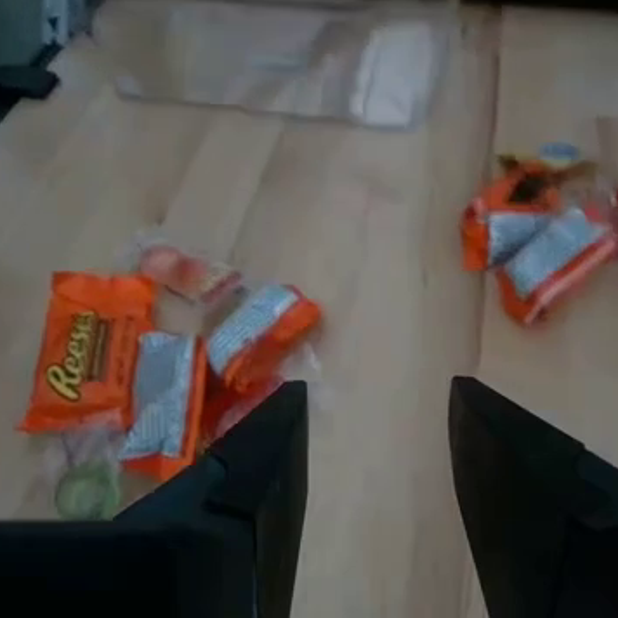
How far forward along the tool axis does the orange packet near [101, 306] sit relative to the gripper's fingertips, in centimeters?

Around 16.6 cm

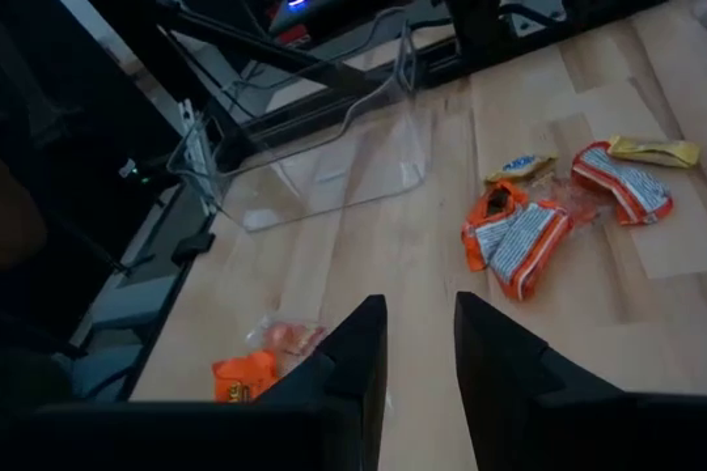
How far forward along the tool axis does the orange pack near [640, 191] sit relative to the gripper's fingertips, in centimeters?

Around 16.7 cm

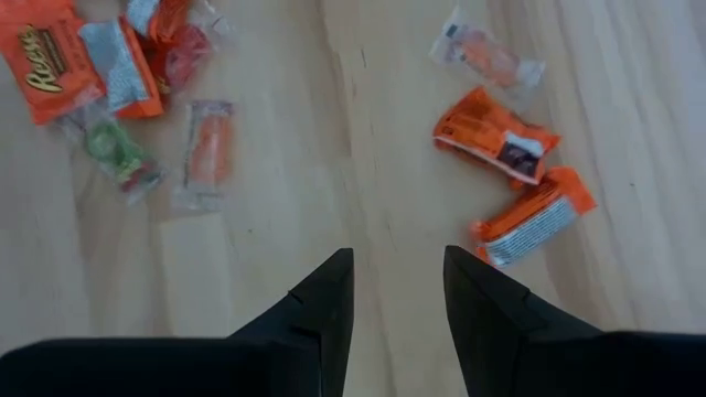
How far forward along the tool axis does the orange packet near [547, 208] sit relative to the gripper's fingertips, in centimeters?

Around 10.9 cm

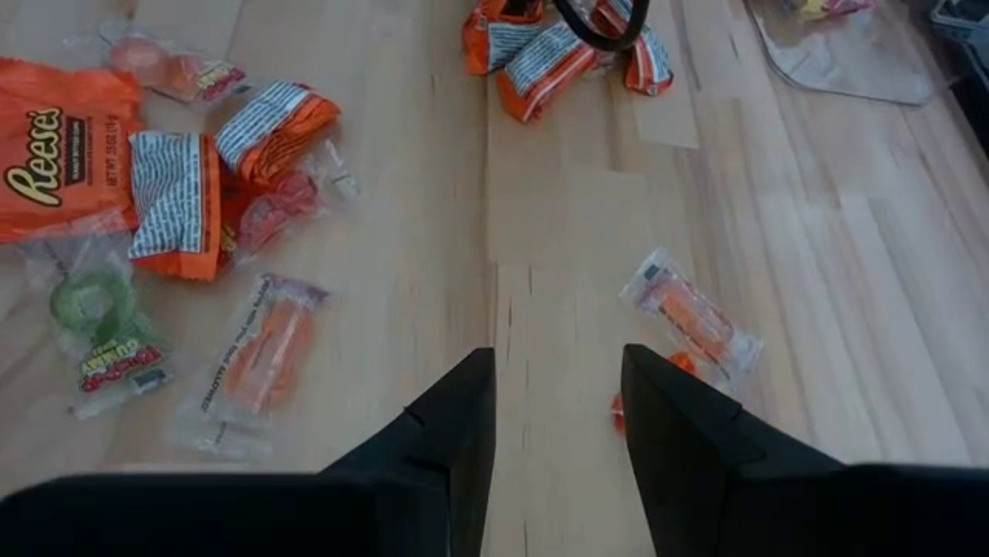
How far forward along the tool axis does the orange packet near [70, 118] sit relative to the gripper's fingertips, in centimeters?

Around 12.3 cm

